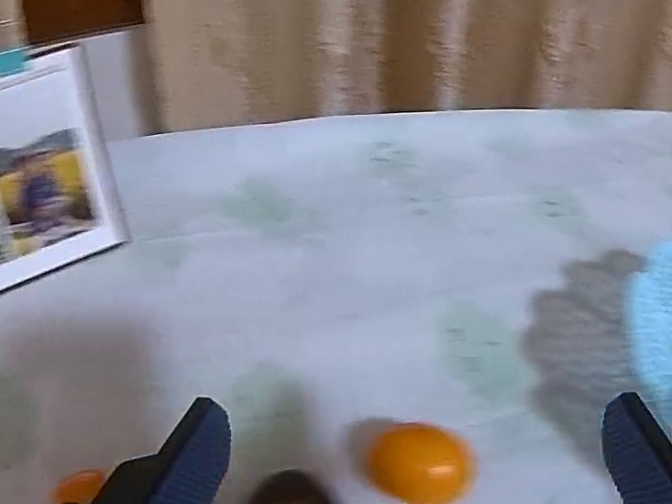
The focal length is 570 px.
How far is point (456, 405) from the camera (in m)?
0.279
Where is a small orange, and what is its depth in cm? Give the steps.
Position in the image: (419, 463)
Edges: (374, 440), (468, 487)
Span in pixels = sqrt((468 - 374)**2 + (487 - 440)**2) = 105 px
Real span ~ 4.4 cm
Depth = focal length * real span / span in pixels = 570 * 4.4 / 105 = 23.9 cm
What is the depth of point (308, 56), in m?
0.605
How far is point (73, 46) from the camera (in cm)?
29.8
